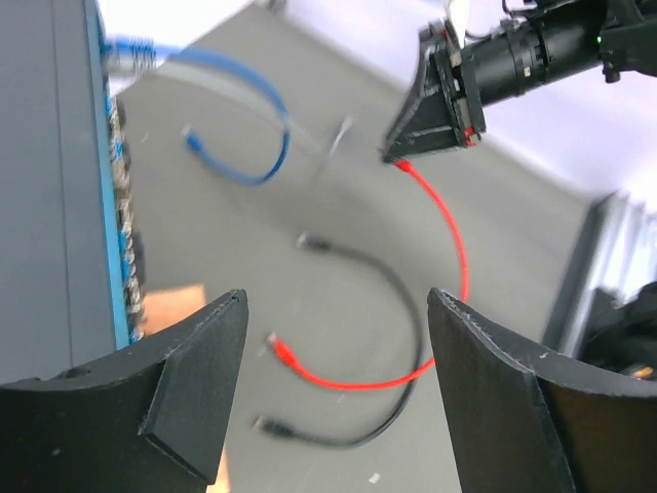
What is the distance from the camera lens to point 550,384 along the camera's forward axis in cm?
6.3

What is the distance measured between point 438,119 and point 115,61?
0.256 metres

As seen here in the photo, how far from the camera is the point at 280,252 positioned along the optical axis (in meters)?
0.528

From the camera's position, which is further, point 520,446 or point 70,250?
point 70,250

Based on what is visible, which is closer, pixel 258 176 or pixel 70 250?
pixel 70 250

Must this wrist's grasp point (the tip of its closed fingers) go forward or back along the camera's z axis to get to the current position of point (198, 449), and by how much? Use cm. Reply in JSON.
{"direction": "back", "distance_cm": 5.0}

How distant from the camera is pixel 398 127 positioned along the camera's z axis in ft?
1.229

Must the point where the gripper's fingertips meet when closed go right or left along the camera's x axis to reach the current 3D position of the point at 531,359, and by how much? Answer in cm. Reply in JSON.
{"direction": "right", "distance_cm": 3.9}

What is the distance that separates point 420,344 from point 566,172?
0.446m

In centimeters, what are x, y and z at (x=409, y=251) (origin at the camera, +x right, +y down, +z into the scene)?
(10.7, 0.6, 56.9)

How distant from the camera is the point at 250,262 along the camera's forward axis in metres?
0.514

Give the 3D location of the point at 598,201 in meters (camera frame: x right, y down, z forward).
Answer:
(0.470, -0.080, 0.703)

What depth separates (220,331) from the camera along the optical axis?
0.383ft

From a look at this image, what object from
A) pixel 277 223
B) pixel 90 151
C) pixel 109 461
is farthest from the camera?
pixel 277 223

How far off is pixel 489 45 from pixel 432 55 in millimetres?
48

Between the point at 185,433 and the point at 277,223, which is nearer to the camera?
the point at 185,433

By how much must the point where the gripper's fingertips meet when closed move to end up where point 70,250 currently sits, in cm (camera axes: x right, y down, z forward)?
(-11.7, -1.8, 2.5)

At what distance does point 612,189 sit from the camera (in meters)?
0.705

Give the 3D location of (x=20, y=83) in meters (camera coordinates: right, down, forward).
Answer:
(-0.160, -0.083, 0.202)

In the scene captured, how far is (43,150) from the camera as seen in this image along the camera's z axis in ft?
0.626

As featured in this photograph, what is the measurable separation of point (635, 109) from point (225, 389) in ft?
2.369

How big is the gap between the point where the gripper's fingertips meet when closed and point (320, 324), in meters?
0.356

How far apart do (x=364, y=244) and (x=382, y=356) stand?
0.153 meters

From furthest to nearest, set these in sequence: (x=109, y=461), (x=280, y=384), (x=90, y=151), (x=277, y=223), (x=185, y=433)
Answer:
(x=277, y=223), (x=280, y=384), (x=90, y=151), (x=185, y=433), (x=109, y=461)

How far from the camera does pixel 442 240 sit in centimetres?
58.9

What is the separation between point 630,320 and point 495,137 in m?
0.379

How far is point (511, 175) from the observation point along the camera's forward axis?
26.79 inches
